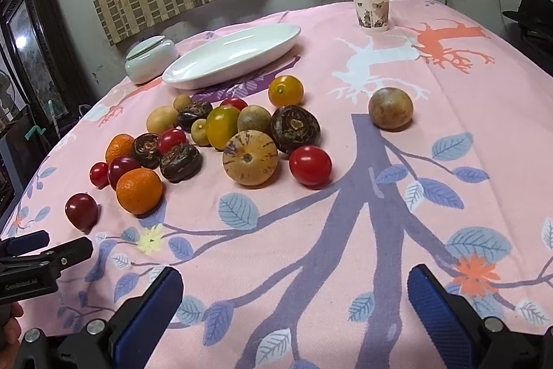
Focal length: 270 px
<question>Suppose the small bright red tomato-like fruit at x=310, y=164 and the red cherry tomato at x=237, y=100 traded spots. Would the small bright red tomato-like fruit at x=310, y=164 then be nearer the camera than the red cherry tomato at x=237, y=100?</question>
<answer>no</answer>
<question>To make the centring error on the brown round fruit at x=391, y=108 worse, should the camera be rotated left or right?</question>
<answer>left</answer>
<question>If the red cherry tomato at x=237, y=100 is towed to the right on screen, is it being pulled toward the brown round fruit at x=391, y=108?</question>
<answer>yes</answer>
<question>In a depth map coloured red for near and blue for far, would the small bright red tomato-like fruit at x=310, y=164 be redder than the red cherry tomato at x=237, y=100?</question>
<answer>yes</answer>
